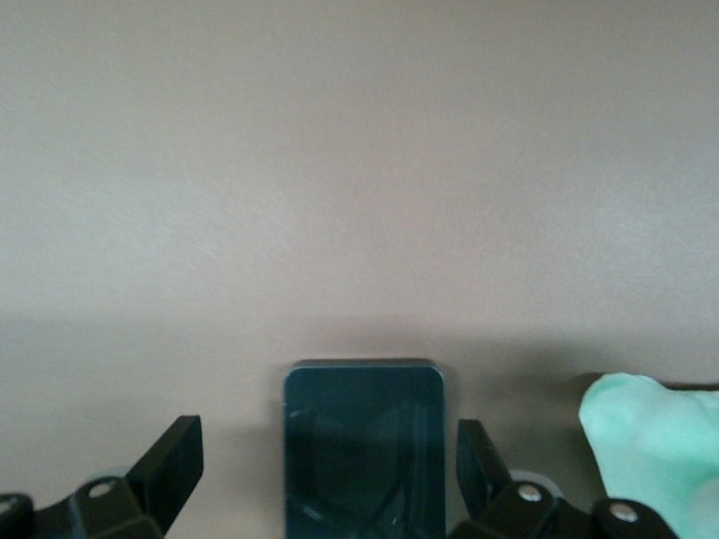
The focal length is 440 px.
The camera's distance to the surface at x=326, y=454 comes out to 19.5 cm.
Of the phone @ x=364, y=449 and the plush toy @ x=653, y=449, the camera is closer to the plush toy.
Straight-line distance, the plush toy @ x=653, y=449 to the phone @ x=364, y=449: 11.4 cm.
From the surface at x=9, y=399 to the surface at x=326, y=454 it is 15.3 cm.
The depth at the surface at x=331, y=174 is 20.6 cm.
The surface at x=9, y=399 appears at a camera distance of 20.4 cm.
